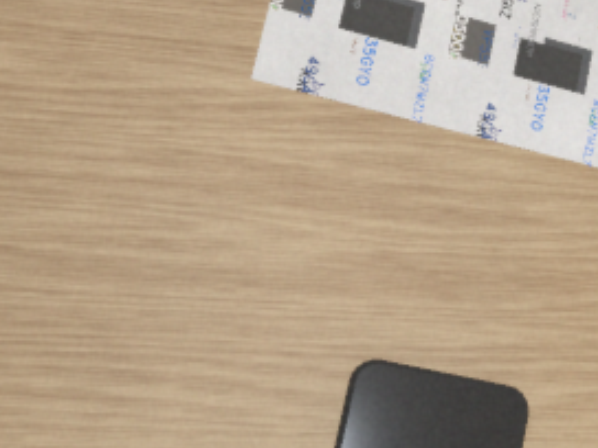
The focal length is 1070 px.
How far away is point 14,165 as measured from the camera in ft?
1.387

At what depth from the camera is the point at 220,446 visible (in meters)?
0.411

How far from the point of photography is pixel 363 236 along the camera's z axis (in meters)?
0.426

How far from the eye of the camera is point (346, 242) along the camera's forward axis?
16.75 inches
